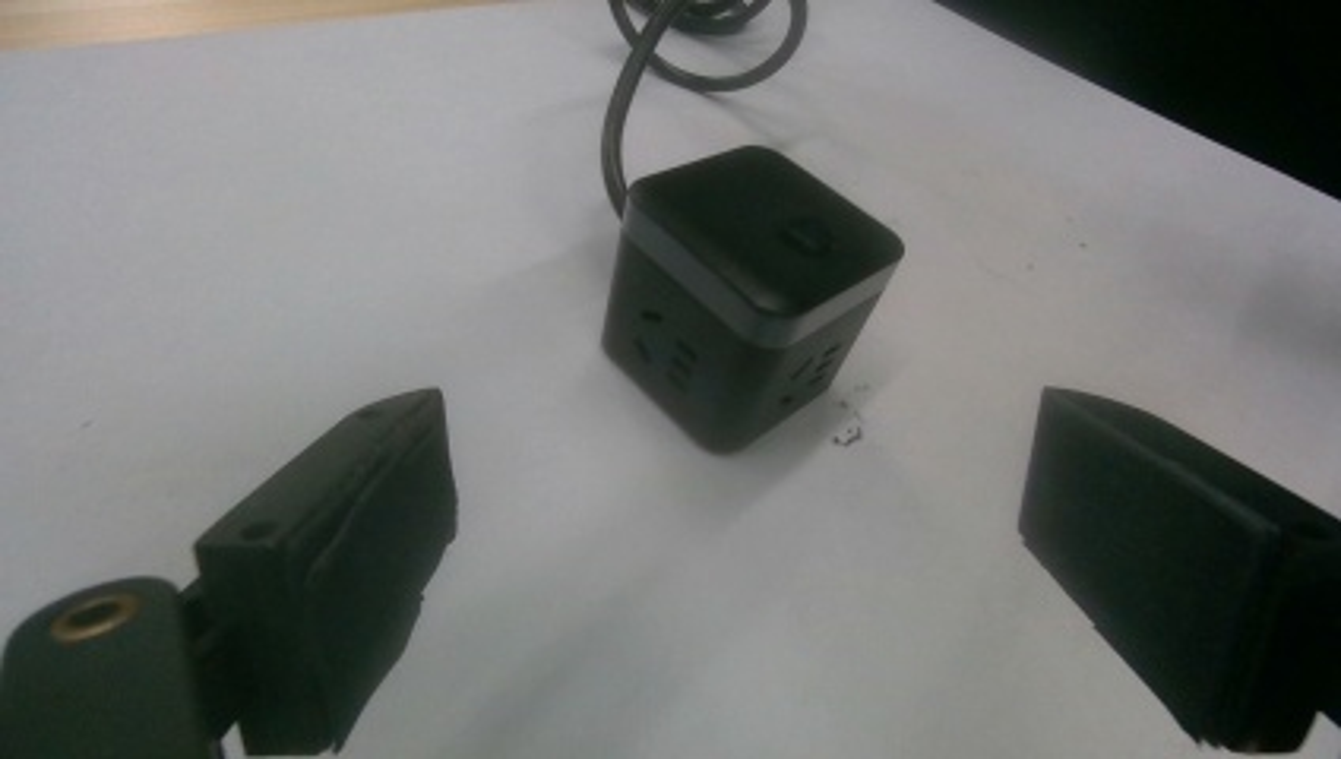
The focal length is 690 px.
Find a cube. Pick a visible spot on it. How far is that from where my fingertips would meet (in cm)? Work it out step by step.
Where the fingertips would meet: at (729, 425), depth ~ 11.4 cm
Cube: at (751, 292), depth ~ 16.0 cm
Ahead = object depth - fingertip depth = 16.0 - 11.4 = 4.6 cm
Right of the fingertips ~ 0.9 cm
Down from the fingertips ~ -2.8 cm
Distance = sqrt(ahead**2 + right**2 + down**2) = sqrt(4.6**2 + 0.9**2 + (-2.8)**2) = 5.5 cm
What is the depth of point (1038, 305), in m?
0.286
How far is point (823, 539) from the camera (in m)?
0.186
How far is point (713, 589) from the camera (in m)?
0.170
